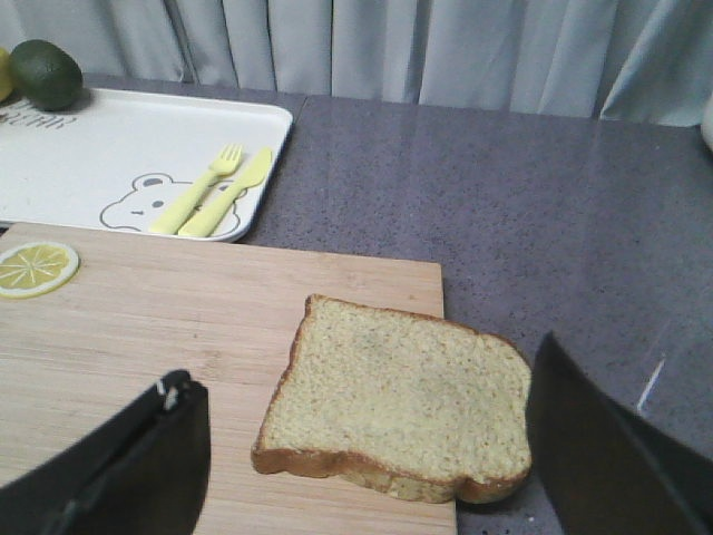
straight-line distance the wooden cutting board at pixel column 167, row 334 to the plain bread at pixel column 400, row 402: 152 mm
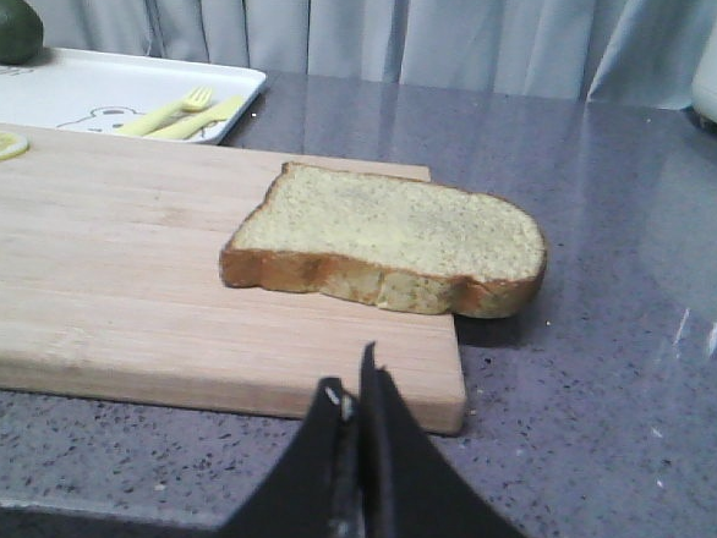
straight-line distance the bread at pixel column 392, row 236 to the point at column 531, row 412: 97 mm
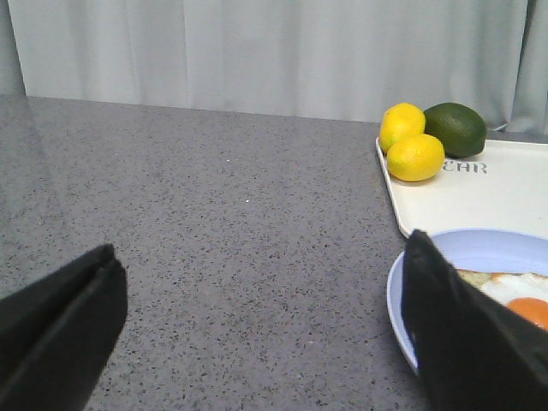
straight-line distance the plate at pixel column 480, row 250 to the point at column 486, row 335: 349 mm
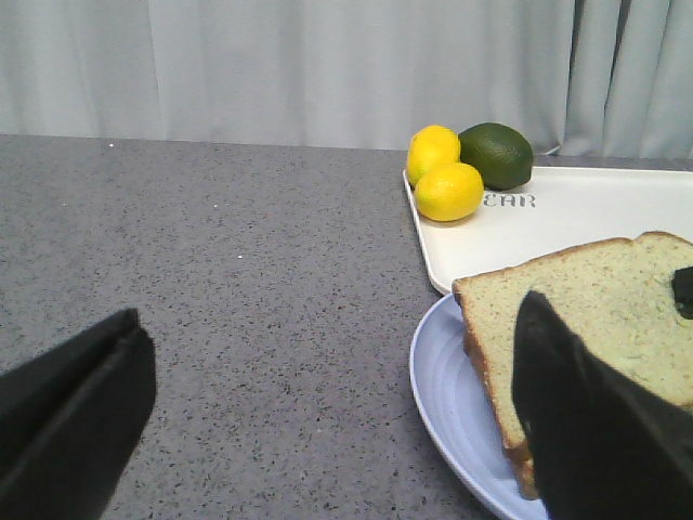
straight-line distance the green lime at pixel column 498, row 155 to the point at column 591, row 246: 245 mm
